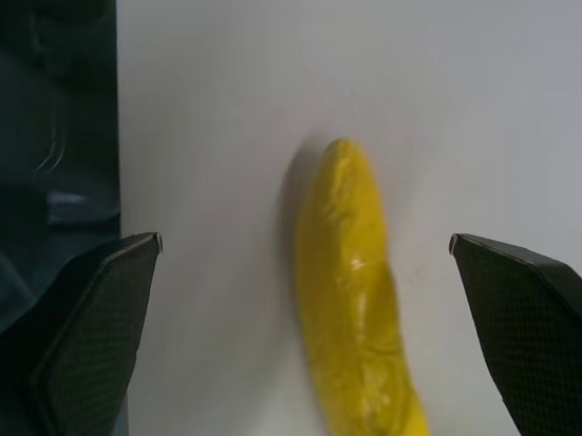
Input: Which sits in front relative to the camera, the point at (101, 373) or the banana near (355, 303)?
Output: The point at (101, 373) is nearer the lens.
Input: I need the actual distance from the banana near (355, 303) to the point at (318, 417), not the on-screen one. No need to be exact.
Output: Roughly 5 cm in a straight line.
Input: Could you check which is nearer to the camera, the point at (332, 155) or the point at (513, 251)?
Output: The point at (513, 251), by the look of it.
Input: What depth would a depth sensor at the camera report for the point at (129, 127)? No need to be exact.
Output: Its depth is about 14 cm.
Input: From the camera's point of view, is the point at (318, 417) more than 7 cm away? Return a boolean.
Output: true
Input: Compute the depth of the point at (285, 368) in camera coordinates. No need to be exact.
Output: Depth: 13 cm.
